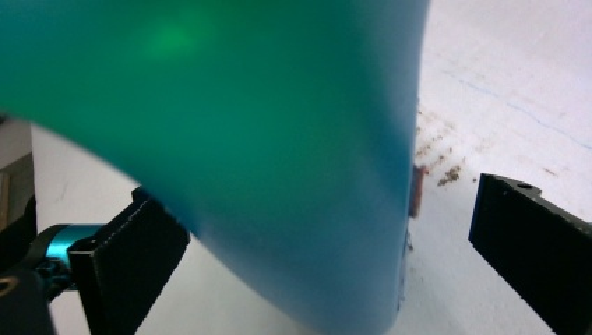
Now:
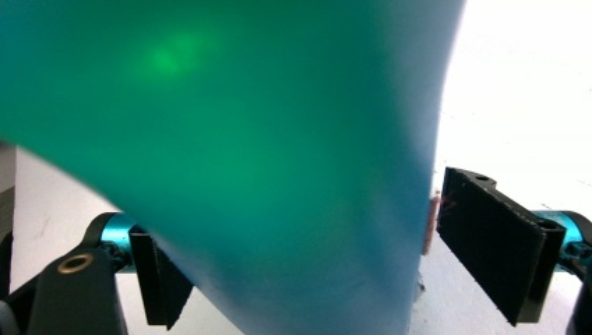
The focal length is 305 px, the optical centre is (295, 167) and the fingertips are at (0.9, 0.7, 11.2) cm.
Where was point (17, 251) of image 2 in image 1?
[41, 214]
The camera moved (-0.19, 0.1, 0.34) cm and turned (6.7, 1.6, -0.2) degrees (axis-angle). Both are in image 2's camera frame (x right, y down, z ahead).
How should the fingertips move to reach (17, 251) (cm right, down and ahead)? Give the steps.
Match in image 1: (41, 214)
Lens distortion: small
Corrected for the turn = (41, 214) rotated by (-6.7, -1.6, 0.2) degrees = (19, 252)
Shift in x = 19 - 17 = 2 px, too small to triangulate
Depth: about 21.5 cm
Right of the camera: about -19.8 cm
Down from the camera: about 6.1 cm
From the fingertips = (right, down, depth) - fingertips = (-19.8, 6.1, 21.5) - (0.9, 0.7, 11.2) = (-20.7, 5.4, 10.3) cm
Is that point where the fingertips would close? no
